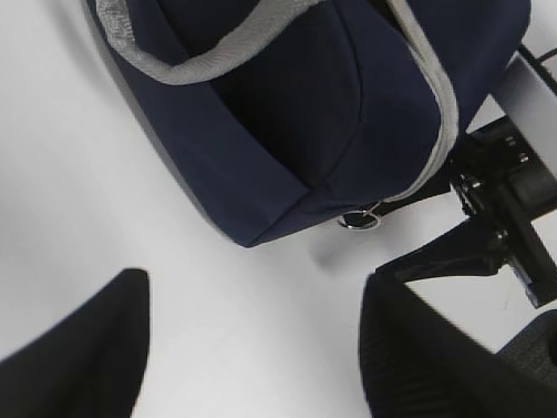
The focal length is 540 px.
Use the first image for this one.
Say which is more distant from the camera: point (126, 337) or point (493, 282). Farther: point (493, 282)
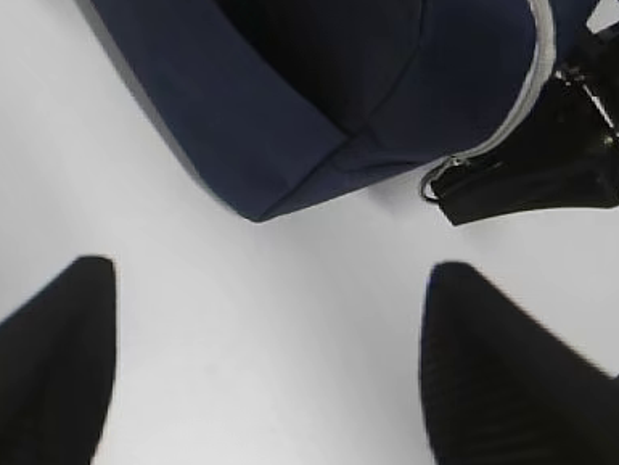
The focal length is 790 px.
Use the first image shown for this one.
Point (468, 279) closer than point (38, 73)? no
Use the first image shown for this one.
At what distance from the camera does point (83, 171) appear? It's roughly 0.360 m from the lens.
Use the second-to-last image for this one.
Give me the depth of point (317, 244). I'd estimate 0.416 m.
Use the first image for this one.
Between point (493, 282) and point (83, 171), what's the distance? Straight line: 0.323 m.
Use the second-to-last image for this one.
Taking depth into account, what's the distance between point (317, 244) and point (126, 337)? ~0.320 m
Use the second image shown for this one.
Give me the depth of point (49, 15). About 0.362 m from the camera.
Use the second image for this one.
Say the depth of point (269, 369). Approximately 0.403 m.
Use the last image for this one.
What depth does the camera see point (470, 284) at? 0.114 m from the camera.
